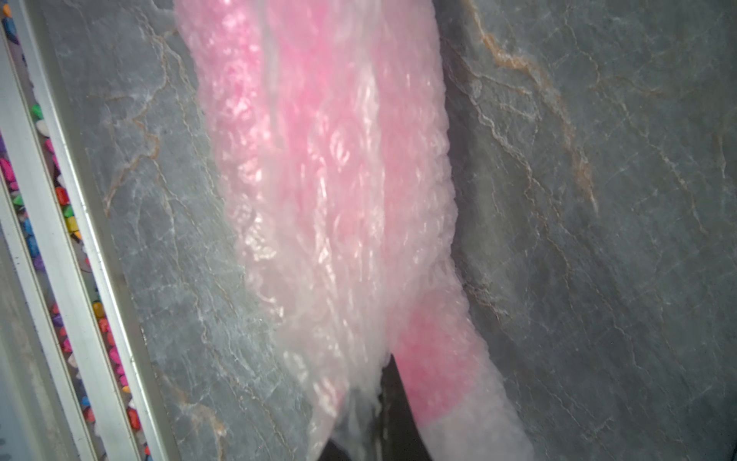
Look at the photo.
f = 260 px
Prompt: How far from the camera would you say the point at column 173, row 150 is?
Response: Around 161mm

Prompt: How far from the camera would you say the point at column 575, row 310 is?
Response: Around 165mm

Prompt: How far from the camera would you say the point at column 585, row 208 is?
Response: Around 161mm

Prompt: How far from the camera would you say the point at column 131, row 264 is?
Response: Around 166mm

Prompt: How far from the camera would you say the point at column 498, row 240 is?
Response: Around 163mm

